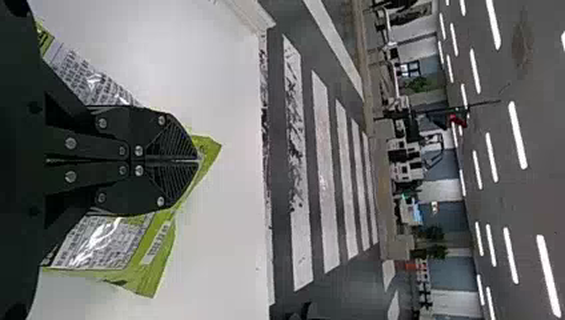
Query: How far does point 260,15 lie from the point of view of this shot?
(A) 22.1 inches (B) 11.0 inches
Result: A
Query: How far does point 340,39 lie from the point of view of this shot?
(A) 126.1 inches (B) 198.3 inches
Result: B
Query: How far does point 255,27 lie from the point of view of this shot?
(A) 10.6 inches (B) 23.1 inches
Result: B
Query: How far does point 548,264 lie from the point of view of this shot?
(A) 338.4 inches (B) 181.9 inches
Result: B
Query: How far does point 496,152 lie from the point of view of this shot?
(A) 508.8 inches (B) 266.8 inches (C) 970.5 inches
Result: B
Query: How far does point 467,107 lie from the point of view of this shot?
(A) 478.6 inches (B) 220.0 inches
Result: B
